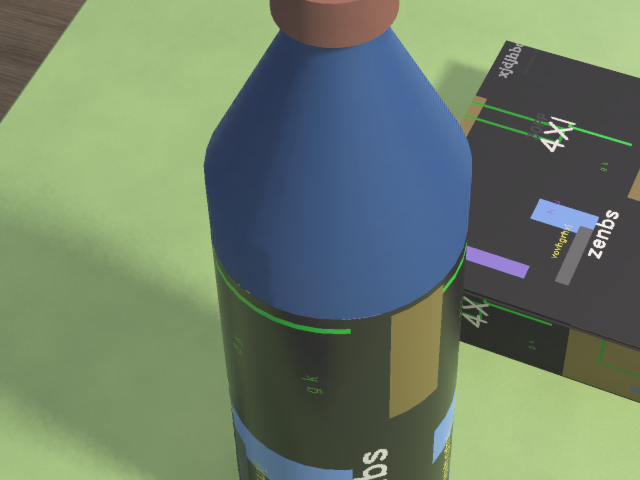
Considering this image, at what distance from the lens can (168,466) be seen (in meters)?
0.520

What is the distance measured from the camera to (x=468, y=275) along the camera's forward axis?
533 mm

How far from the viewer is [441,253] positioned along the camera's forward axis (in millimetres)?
393

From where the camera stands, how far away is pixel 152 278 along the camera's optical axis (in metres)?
0.572

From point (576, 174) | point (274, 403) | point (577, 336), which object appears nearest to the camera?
point (274, 403)

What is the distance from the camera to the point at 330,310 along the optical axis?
0.392 m

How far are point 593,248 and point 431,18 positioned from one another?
0.163 meters

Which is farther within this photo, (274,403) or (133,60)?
(133,60)

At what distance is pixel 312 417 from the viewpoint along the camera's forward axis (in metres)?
0.429

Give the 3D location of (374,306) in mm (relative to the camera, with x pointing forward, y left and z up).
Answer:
(392, -14, -17)

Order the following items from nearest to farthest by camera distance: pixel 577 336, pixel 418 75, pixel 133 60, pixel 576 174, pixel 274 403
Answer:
pixel 418 75 → pixel 274 403 → pixel 577 336 → pixel 576 174 → pixel 133 60

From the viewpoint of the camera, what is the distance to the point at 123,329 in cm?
55.8

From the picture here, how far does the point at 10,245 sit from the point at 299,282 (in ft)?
0.749

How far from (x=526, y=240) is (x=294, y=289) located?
0.572 ft

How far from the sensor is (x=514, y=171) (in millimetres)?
564

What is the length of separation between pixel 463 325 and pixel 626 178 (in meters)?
0.082

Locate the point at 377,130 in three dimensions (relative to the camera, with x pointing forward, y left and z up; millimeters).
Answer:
(366, -14, 26)

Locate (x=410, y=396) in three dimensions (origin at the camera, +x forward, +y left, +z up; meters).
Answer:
(0.430, -0.025, -0.043)

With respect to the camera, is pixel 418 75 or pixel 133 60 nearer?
pixel 418 75

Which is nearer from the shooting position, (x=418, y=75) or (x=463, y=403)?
(x=418, y=75)

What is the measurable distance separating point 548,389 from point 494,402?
0.020 m

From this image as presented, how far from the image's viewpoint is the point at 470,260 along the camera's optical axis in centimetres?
53.8

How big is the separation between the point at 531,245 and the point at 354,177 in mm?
185
